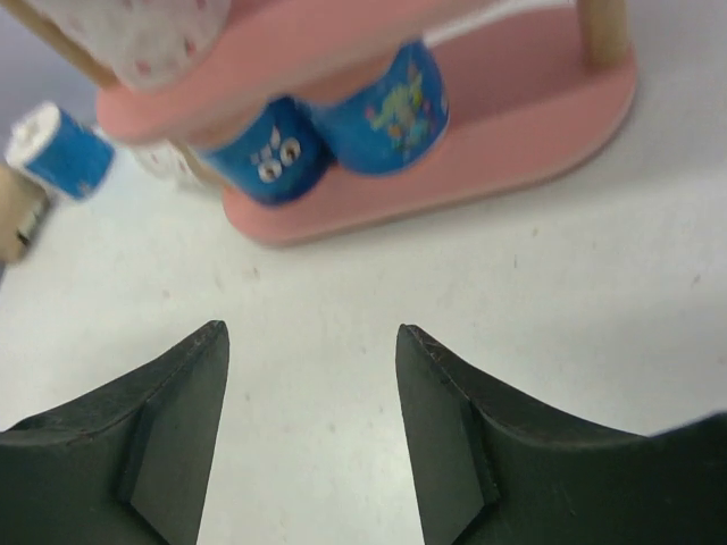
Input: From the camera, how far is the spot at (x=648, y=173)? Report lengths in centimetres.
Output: Along the camera's viewing axis, the spot at (x=648, y=173) is 37.0 centimetres out.
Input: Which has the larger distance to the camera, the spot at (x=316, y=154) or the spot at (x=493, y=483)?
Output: Comparing the spot at (x=493, y=483) and the spot at (x=316, y=154), the more distant object is the spot at (x=316, y=154).
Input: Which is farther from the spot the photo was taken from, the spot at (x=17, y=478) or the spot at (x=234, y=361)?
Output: Between the spot at (x=17, y=478) and the spot at (x=234, y=361), the one lying at greater depth is the spot at (x=234, y=361).
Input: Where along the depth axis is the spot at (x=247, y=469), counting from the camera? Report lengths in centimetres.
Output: The spot at (x=247, y=469) is at a depth of 40.7 centimetres.
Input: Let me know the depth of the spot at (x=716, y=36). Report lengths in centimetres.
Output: Looking through the camera, the spot at (x=716, y=36) is about 39.2 centimetres away.
